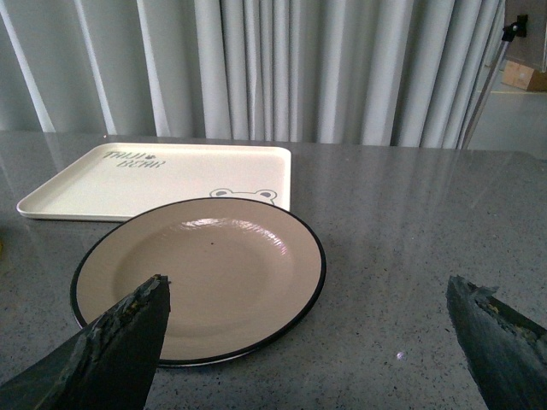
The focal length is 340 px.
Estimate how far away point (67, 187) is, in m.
0.518
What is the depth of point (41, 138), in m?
0.696
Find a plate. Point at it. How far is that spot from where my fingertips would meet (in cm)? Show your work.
Where the fingertips would meet: pixel (300, 285), depth ~ 10.0 cm
Plate: pixel (242, 262), depth ~ 34.2 cm
Ahead = object depth - fingertip depth = 34.2 - 10.0 = 24.2 cm
Right of the fingertips ~ -3.9 cm
Down from the fingertips ~ 3.1 cm
Distance = sqrt(ahead**2 + right**2 + down**2) = sqrt(24.2**2 + (-3.9)**2 + 3.1**2) = 24.7 cm
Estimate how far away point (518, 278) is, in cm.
36.1
